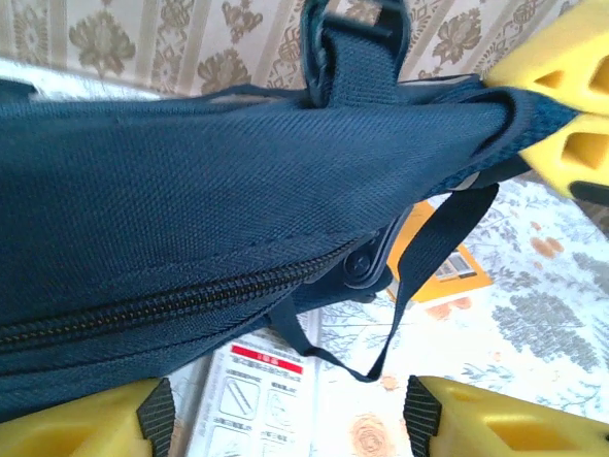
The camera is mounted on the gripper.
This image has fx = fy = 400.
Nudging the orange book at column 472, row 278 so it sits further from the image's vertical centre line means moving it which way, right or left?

Right.

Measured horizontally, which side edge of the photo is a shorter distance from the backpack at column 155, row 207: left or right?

Left.

